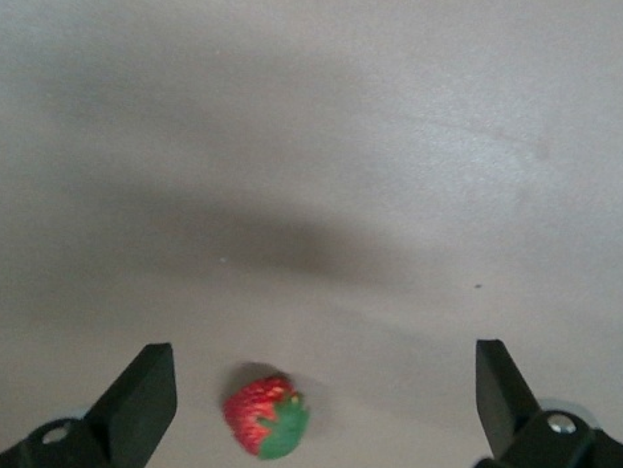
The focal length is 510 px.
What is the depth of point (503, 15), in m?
0.22
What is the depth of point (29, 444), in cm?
10.0
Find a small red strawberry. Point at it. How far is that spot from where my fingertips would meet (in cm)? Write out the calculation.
Where the fingertips would meet: at (326, 350), depth ≈ 16.4 cm
Small red strawberry: at (267, 414), depth ≈ 20.8 cm
Forward = object depth - fingertip depth = 20.8 - 16.4 = 4.4 cm
Right of the fingertips ≈ -2.7 cm
Down from the fingertips ≈ 4.2 cm
Straight-line distance = √(forward² + right² + down²) = √(4.4² + (-2.7)² + 4.2²) = 6.7 cm
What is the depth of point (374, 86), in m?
0.22
